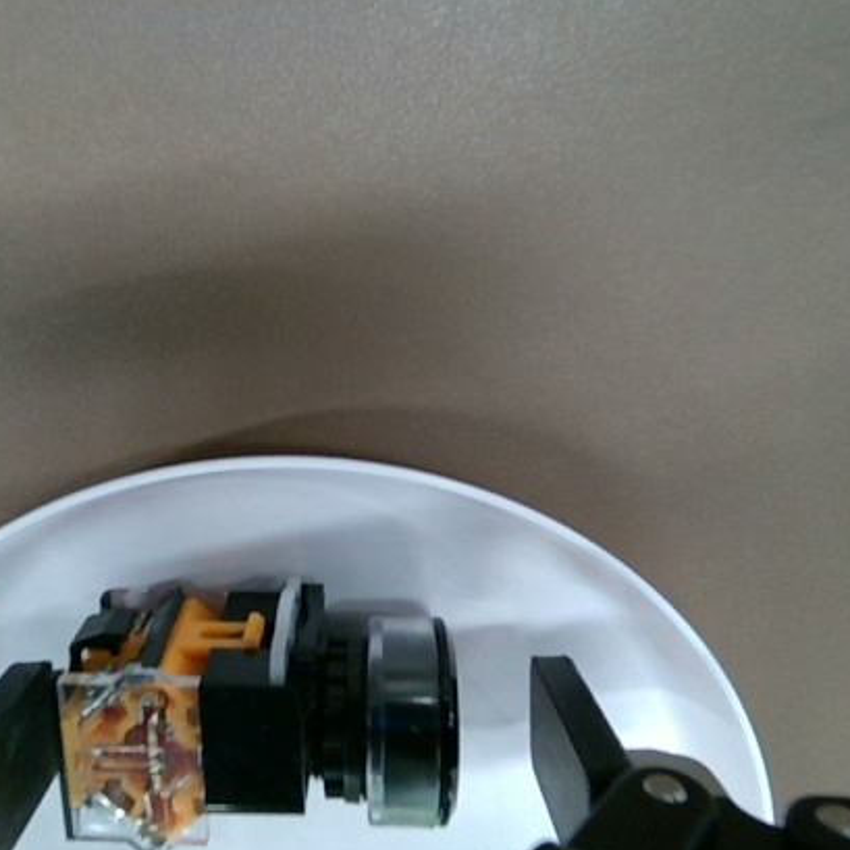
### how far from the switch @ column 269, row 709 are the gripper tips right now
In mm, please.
Around 33 mm

